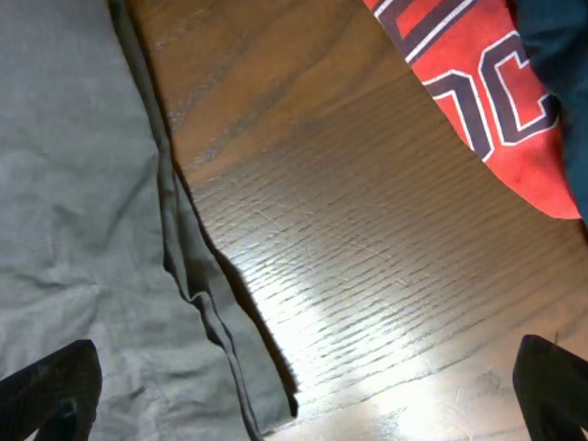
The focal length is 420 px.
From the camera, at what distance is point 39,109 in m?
0.200

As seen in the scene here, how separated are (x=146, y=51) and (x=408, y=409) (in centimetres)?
24.6

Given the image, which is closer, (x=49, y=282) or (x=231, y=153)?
(x=231, y=153)

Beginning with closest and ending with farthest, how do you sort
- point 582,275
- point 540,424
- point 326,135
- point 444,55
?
point 540,424, point 444,55, point 326,135, point 582,275

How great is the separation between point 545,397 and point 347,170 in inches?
5.74

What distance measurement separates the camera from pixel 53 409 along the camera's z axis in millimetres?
84

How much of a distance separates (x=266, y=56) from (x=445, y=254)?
0.136 m

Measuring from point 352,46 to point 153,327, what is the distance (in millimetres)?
181

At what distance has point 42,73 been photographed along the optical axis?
0.195 m

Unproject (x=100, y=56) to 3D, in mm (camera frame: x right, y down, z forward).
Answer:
(-88, -75, 193)

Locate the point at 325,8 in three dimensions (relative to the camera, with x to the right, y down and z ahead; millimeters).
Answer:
(14, -94, 186)

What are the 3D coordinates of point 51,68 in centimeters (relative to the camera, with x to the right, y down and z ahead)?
(-11.1, -7.0, 19.4)

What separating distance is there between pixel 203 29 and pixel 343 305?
0.512 feet

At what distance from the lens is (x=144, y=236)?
220mm

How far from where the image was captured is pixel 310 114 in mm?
201

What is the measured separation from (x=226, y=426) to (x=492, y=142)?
222 mm

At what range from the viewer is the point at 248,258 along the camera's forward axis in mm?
224

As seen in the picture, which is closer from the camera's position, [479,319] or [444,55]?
[444,55]

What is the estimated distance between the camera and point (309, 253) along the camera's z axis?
224mm

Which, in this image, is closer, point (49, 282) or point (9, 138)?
point (9, 138)

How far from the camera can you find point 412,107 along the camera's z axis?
199mm

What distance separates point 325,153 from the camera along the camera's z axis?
206 millimetres

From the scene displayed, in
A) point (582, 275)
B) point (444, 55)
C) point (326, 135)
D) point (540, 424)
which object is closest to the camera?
point (540, 424)
